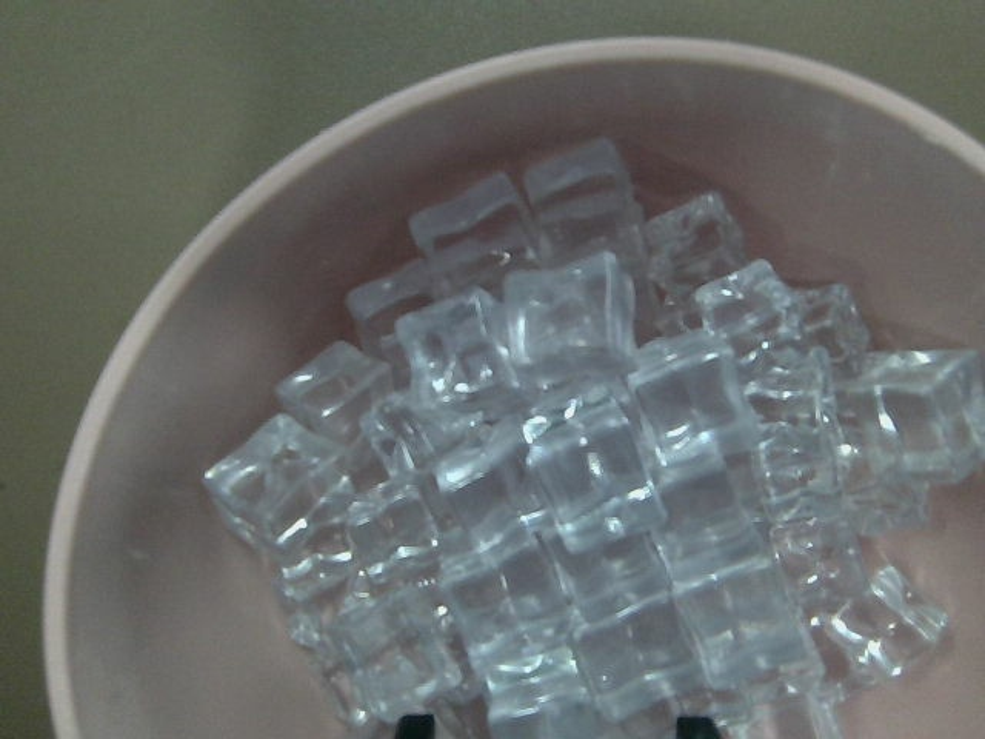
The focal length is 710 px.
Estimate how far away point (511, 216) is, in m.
0.152
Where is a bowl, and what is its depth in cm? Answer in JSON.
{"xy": [850, 185], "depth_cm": 13.7}
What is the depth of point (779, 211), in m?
0.156
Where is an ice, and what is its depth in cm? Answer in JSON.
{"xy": [473, 237], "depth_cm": 15.3}
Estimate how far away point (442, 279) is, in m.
0.155
